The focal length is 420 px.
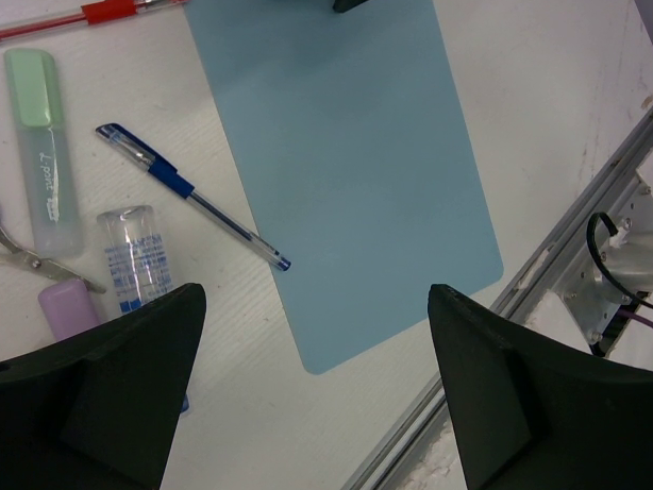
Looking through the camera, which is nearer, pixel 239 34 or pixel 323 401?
pixel 239 34

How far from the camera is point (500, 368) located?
8.5 centimetres

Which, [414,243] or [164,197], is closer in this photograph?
[164,197]

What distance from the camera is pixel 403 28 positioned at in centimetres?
35.1

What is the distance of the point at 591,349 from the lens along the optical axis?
44.6 cm

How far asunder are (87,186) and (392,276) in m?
0.228

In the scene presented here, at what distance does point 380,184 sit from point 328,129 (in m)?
0.061

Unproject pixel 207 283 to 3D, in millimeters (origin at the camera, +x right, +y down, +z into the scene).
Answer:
(-80, 26, 280)

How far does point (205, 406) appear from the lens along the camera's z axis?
0.913ft

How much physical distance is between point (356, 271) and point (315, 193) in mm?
69

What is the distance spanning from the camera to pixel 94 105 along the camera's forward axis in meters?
0.252

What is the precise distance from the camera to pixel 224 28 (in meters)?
0.287

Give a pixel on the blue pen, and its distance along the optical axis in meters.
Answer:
(189,195), 0.273 meters

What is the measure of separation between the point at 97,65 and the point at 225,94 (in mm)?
78

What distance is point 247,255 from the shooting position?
29.2 centimetres

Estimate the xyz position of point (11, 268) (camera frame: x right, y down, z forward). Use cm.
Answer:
(-17.8, 1.3, 23.4)

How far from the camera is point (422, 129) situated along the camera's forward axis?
1.175 feet

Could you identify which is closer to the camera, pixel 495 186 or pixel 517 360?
pixel 517 360
